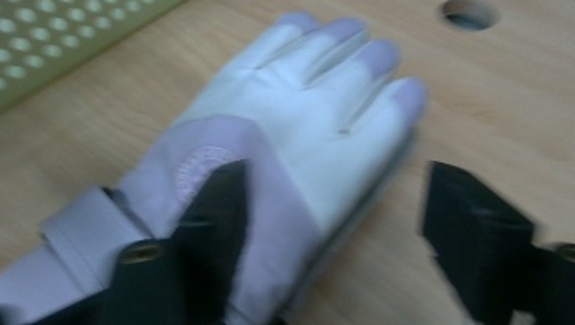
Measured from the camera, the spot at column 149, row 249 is 69 mm away.
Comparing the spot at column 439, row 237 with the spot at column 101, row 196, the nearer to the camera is the spot at column 439, row 237.
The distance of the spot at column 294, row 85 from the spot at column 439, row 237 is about 109 mm.
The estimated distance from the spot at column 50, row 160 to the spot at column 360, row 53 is 216 mm.
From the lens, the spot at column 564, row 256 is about 65 mm away.
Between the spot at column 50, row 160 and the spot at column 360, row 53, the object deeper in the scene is the spot at column 50, row 160.
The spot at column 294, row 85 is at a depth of 175 mm.
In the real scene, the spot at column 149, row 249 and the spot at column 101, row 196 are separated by 97 mm, point to point.
